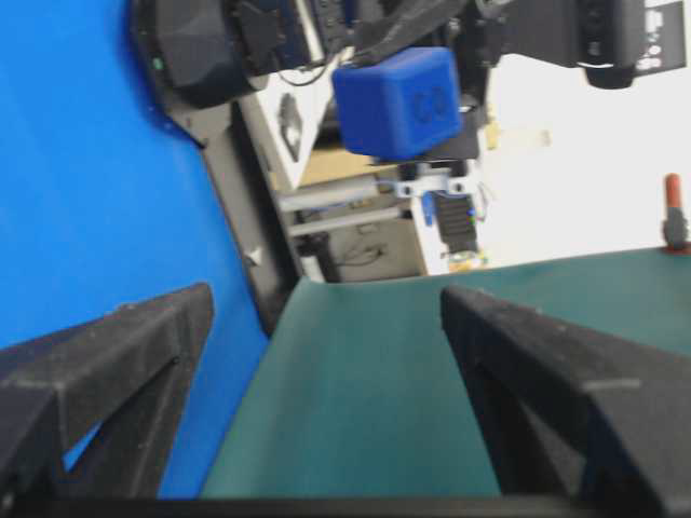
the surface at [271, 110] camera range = 110.0 cm
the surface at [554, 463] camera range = 11.9 cm
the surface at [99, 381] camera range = 9.7 cm
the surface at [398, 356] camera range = 78.0 cm
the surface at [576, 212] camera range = 243.7 cm
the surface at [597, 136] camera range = 234.6 cm
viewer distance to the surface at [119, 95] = 62.3 cm
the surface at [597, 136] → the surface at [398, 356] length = 183.6 cm
